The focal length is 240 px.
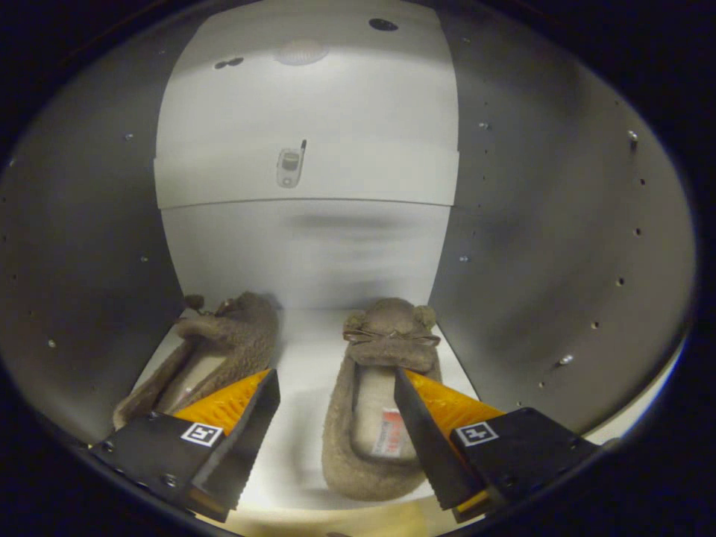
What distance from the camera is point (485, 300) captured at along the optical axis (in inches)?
7.56

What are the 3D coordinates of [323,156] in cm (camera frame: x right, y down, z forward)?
(-3.3, -12.9, 22.0)

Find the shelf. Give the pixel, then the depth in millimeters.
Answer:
(303, 418), 153 millimeters

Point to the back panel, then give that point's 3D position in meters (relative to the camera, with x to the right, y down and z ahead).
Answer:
[306,246], at (-0.058, -0.029, 0.269)

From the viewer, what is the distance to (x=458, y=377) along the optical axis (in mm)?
200

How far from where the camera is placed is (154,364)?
17.2 cm

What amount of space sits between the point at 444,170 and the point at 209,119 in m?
0.263

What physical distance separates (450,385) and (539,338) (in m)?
0.106

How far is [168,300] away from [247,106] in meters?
0.280

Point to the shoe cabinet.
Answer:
(79, 246)

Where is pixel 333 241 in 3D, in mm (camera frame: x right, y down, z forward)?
(-27, -35, 268)

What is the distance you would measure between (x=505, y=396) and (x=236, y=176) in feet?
1.113

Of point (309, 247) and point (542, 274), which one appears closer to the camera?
point (542, 274)

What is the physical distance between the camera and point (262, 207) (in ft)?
0.785

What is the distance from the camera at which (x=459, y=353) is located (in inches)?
8.81

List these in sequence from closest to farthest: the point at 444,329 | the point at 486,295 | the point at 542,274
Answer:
the point at 542,274 < the point at 486,295 < the point at 444,329

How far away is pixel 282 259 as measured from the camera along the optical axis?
27.5 cm

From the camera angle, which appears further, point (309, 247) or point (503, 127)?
point (309, 247)

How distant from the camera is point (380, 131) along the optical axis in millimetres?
211

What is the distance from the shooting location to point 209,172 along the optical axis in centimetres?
20.8
